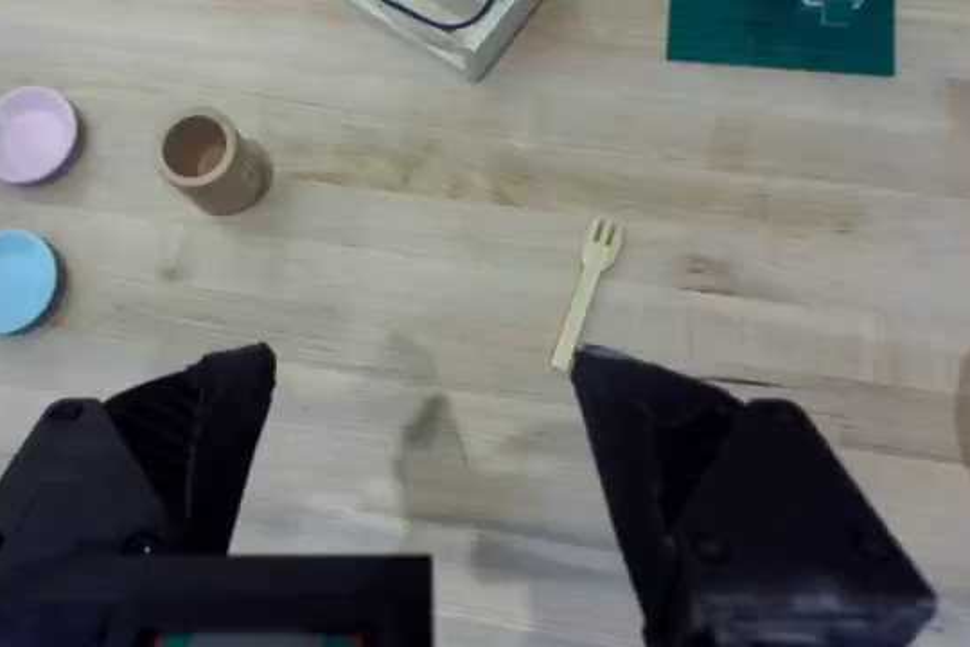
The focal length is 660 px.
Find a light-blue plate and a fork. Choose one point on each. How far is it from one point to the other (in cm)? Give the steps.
Light-blue plate: pixel (4, 286), depth ≈ 48.7 cm
Fork: pixel (602, 243), depth ≈ 46.0 cm
Difference across the image ≈ 43.8 cm
Depth difference = 48.7 - 46.0 = 2.7 cm
Total distance = √(difference across the image² + depth difference²) = √(43.8² + 2.7²) = 43.9 cm
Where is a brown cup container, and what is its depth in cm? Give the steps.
Position in the image: (211, 162)
Edges: (185, 194), (238, 131)
Size in the image = √((238 - 185)² + (194 - 131)²) = 82 px
Physical size ≈ 5.6 cm
Distance from the camera = focal length · physical size / size in the image = 660 · 5.6 / 82 = 45.1 cm
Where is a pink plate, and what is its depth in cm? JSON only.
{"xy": [27, 126], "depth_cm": 51.1}
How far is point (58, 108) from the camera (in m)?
0.504
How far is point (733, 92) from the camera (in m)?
0.481
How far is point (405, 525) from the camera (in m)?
0.439
